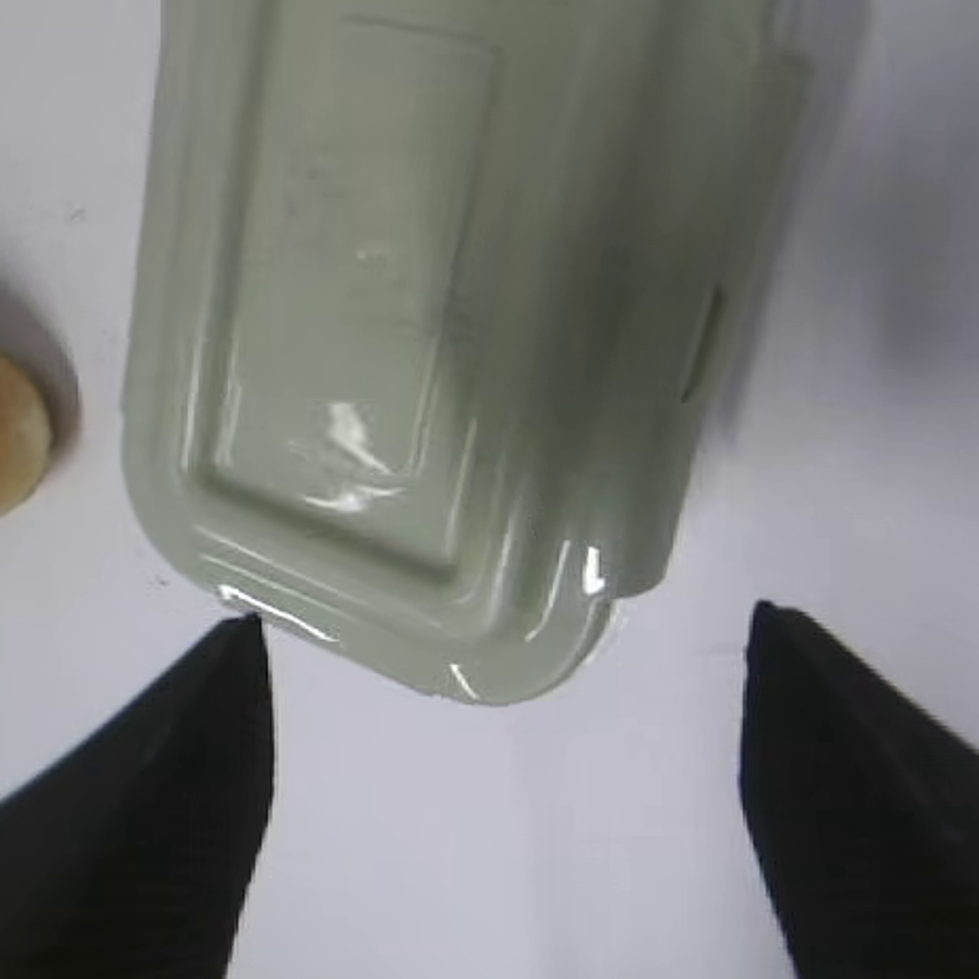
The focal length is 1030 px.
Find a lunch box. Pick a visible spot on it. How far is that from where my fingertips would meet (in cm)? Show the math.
Where the fingertips would meet: at (503, 684), depth ≈ 12.1 cm
Lunch box: at (448, 317), depth ≈ 16.0 cm
Ahead = object depth - fingertip depth = 16.0 - 12.1 = 3.9 cm
Right of the fingertips ≈ -0.9 cm
Down from the fingertips ≈ -4.9 cm
Straight-line distance = √(ahead² + right² + down²) = √(3.9² + (-0.9)² + (-4.9)²) = 6.3 cm
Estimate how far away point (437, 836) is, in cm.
25.8
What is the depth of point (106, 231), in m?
0.26
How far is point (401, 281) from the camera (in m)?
0.16
